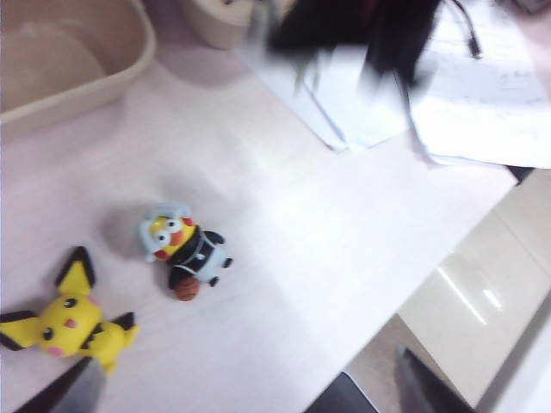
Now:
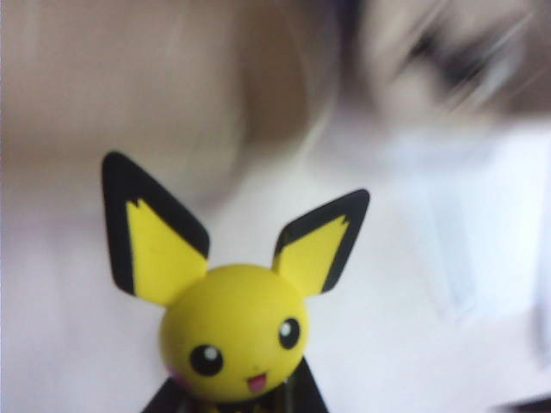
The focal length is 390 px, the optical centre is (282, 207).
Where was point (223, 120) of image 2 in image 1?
[93, 75]
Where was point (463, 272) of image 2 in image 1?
[332, 128]
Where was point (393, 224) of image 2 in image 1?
[261, 110]
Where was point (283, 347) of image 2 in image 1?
moved
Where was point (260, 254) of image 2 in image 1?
[161, 159]
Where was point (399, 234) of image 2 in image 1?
[269, 116]
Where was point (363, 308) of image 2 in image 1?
[259, 174]
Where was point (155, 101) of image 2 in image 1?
[35, 76]
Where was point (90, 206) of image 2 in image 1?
[15, 161]
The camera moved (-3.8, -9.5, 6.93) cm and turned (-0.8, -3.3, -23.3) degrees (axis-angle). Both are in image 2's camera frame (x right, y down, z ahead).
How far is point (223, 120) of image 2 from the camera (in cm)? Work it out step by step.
Same point in image 1: (93, 75)
Lens distortion: small
Corrected for the turn = (93, 75) rotated by (0.8, 3.3, 23.3) degrees = (185, 13)
Shift in y = 13 − 120 = -107 px
Pixels from centre = 13 − 207 = -194 px
Depth = (focal length × move down − pixels from centre × move ahead) / shift = (390 × (-9.5) − (-194) × 6.93) / (-107) = (-3705 − (-1344.42)) / (-107) = -2360.58 / (-107) = 22.1 cm
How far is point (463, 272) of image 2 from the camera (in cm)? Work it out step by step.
Same point in image 1: (332, 128)
Lens distortion: small
Corrected for the turn = (332, 128) rotated by (0.8, 3.3, 23.3) degrees = (383, 153)
Shift in y = 153 − 272 = -119 px
Pixels from centre = 153 − 207 = -54 px
Depth = (focal length × move down − pixels from centre × move ahead) / shift = (390 × (-9.5) − (-54) × 6.93) / (-119) = (-3705 − (-374.22)) / (-119) = -3330.78 / (-119) = 28.0 cm
